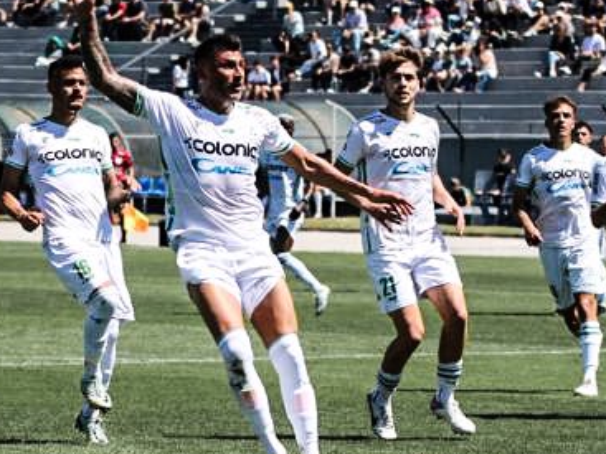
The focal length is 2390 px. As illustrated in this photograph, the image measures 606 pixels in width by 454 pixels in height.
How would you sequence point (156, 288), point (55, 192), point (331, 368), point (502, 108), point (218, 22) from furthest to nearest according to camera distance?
point (218, 22), point (502, 108), point (156, 288), point (331, 368), point (55, 192)

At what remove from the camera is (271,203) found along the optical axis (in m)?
24.9

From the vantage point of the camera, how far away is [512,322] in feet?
83.0

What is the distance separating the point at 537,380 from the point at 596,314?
81 cm

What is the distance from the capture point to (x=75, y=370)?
1868 cm

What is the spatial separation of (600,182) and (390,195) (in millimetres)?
6683

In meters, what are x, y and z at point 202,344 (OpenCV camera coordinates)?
(-0.90, 1.05, 21.49)

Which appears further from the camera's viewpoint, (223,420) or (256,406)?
(223,420)

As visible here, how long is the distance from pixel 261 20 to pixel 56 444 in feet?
151

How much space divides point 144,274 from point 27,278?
172cm

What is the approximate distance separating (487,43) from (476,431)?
3981cm

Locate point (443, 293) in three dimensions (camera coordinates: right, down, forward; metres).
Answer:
(0.87, 0.41, 14.99)

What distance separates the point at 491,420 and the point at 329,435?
1549 mm

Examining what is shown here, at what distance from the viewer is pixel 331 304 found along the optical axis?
27.1 metres

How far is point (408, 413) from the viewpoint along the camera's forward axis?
1611 cm

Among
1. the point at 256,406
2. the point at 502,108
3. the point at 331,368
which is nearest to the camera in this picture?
the point at 256,406

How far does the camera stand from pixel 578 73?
50555 mm

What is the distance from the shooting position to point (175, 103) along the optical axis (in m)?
11.9

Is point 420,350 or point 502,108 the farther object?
point 502,108

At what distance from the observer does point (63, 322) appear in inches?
932

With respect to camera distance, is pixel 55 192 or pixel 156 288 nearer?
pixel 55 192

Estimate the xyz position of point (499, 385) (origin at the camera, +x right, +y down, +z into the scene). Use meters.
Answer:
(1.49, 1.20, 18.30)

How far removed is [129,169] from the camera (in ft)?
111
